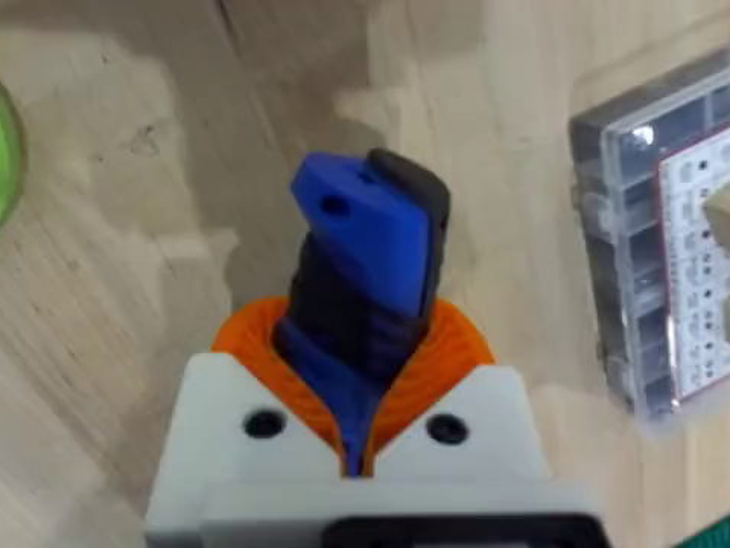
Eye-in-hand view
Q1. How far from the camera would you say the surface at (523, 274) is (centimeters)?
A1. The camera is 28.3 cm from the surface at (523, 274).

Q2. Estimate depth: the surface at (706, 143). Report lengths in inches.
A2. It's 9.1 in away.

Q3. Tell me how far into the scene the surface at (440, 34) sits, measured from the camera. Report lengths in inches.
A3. 8.4 in or so.

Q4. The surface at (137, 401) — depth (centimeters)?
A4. 24.6 cm.

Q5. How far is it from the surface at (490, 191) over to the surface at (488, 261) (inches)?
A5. Roughly 1.4 in.

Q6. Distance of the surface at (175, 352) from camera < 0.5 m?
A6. yes

